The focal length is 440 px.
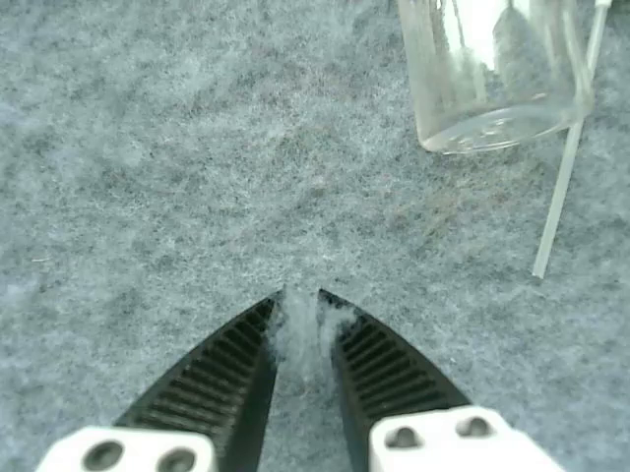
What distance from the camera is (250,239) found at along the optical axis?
0.139 m

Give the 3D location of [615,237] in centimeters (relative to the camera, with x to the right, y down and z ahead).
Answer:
(8.7, 0.0, 12.9)

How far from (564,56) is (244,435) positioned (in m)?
0.114

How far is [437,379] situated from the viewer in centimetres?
9.2

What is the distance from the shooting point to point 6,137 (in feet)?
0.493

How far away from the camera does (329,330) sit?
119 mm

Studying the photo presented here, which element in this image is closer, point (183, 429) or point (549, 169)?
point (183, 429)

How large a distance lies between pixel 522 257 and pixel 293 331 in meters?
0.071

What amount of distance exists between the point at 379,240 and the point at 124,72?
100mm

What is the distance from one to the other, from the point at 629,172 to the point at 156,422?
141mm

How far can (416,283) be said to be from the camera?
0.438 feet

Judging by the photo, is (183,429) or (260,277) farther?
(260,277)

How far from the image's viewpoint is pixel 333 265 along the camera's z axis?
0.447 ft

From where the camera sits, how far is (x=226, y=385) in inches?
3.72

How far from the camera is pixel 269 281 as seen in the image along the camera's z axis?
0.452 feet

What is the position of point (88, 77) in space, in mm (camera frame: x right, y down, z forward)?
(-76, -53, 149)

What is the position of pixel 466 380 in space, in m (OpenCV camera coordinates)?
(0.044, 0.042, 0.131)

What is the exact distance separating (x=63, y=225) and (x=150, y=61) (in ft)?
0.200

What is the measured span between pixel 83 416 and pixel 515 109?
0.153 meters

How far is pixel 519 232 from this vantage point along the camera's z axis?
132 millimetres

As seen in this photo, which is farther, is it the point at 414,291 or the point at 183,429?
the point at 414,291
